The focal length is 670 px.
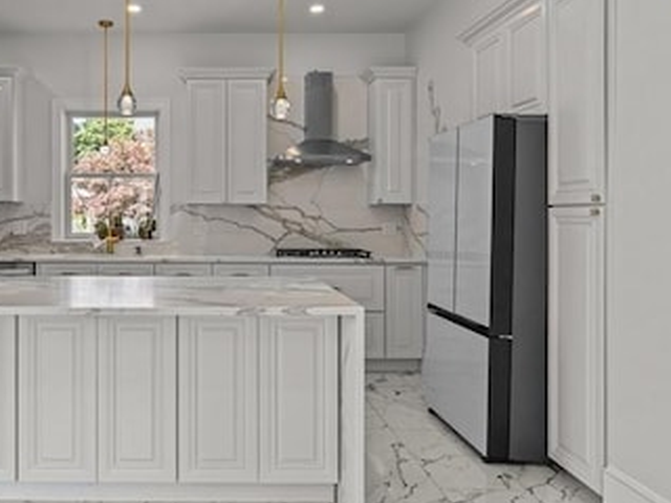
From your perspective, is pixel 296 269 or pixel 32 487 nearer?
pixel 32 487

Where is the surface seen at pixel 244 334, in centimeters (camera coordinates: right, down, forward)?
(-37, 32, 263)

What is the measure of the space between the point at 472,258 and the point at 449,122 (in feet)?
4.92

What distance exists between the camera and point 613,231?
9.29ft

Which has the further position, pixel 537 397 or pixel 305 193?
pixel 305 193

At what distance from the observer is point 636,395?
274 cm

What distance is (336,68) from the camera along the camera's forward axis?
5.55 m

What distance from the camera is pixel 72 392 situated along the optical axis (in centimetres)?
254

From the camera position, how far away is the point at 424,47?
5.15 meters

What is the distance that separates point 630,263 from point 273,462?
155cm

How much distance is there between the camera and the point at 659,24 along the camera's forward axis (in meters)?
2.54

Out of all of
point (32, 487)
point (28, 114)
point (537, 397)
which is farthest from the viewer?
point (28, 114)

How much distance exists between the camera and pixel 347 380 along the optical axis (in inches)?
101

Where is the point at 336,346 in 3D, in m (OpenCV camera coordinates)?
(-0.01, 0.37, 2.69)

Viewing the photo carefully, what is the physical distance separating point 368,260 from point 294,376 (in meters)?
2.51

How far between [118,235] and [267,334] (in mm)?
3032

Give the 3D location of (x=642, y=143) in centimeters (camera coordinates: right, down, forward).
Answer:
(110, -41, 265)

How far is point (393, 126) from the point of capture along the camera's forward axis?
537 centimetres

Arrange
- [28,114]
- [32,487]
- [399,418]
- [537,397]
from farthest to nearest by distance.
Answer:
[28,114]
[399,418]
[537,397]
[32,487]

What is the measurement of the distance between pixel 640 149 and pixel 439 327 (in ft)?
5.29

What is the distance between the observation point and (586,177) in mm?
2985

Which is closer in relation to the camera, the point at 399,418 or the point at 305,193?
the point at 399,418

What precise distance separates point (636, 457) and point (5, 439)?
2394mm
